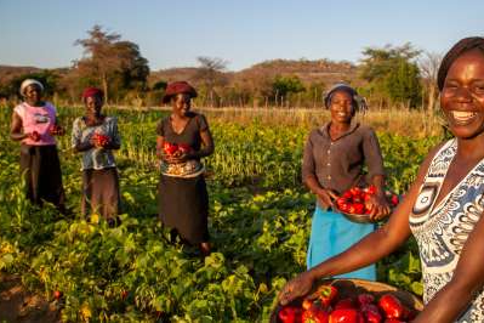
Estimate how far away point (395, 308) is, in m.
1.689
